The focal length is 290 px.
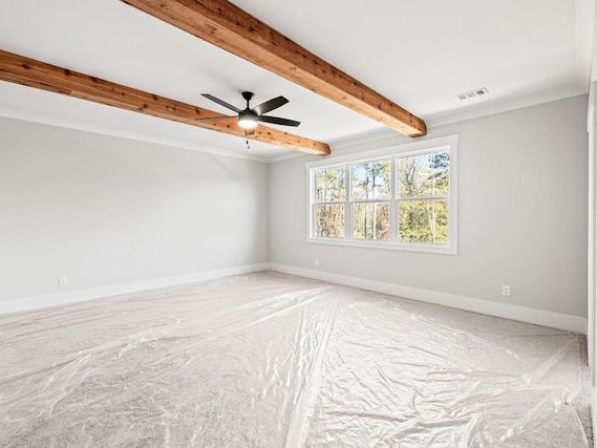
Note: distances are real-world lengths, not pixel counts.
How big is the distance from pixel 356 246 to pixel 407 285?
1134 mm

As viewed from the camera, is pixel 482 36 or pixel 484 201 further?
pixel 484 201

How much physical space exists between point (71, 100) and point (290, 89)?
2680mm

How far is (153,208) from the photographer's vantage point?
5.19m

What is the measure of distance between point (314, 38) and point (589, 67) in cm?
258

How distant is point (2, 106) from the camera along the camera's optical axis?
12.1ft

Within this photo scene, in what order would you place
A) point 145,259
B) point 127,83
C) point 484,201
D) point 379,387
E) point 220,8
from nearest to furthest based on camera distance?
point 220,8
point 379,387
point 127,83
point 484,201
point 145,259

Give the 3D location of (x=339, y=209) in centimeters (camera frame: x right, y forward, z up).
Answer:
(80, 585, 29)

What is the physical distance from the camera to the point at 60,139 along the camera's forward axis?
4.21 m

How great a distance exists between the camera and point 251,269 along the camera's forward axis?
21.9ft

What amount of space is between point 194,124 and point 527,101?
4.10 metres

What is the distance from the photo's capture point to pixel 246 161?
6633mm

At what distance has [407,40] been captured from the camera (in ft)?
7.96

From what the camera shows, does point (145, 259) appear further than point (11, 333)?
Yes

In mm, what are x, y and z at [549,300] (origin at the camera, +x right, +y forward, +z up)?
(2855, 3442, -875)

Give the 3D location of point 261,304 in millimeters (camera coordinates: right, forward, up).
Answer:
(-537, 4228, -1166)

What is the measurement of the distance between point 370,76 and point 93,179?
430 cm

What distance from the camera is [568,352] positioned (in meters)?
2.81

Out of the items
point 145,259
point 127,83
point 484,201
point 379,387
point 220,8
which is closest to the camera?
point 220,8

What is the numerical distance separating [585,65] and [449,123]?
1536mm

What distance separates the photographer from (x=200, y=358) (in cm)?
265

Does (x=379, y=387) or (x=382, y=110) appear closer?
(x=379, y=387)

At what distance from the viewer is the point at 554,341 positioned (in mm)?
3037
